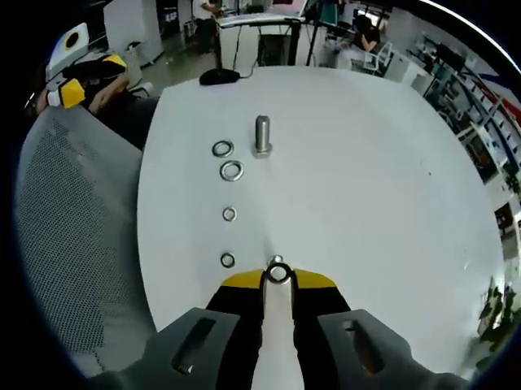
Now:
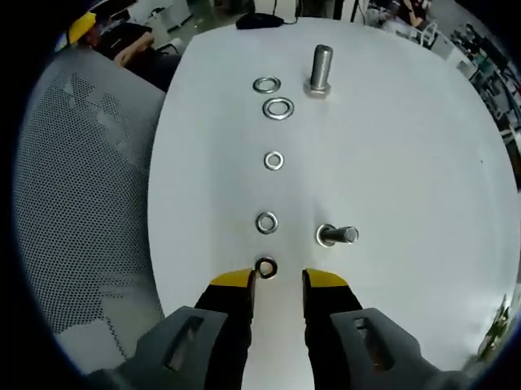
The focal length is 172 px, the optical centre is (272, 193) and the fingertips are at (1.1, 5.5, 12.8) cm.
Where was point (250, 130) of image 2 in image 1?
[210, 191]
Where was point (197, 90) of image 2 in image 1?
[168, 153]
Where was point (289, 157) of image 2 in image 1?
[241, 210]
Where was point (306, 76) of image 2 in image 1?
[252, 141]
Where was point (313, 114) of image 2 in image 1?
[260, 171]
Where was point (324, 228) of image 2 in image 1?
[272, 260]
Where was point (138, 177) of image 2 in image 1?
[126, 227]
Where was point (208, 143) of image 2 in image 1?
[180, 202]
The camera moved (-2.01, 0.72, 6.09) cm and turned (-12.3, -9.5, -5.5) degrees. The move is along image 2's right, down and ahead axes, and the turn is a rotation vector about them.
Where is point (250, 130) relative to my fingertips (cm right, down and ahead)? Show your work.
Match in image 1: (210, 191)
Lens distortion: too large to triangulate
Depth by eye ~ 17.5 cm
Right of the camera ~ -2.4 cm
Down from the camera ~ -6.8 cm
From the fingertips = (right, down, depth) - fingertips = (-2.4, -6.8, 17.5) - (1.1, 5.5, 12.8) = (-3.5, -12.3, 4.7) cm
Is that point where the fingertips would close? no
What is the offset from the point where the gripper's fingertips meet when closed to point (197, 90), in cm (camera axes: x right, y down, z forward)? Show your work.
Match in image 1: (168, 153)
Lens distortion: too large to triangulate
Depth by eye ~ 20.2 cm
Right of the camera ~ -11.1 cm
Down from the camera ~ -15.3 cm
From the fingertips = (right, down, depth) - fingertips = (-11.1, -15.3, 20.2) - (1.1, 5.5, 12.8) = (-12.2, -20.8, 7.4) cm
Is that point where the fingertips would close? no
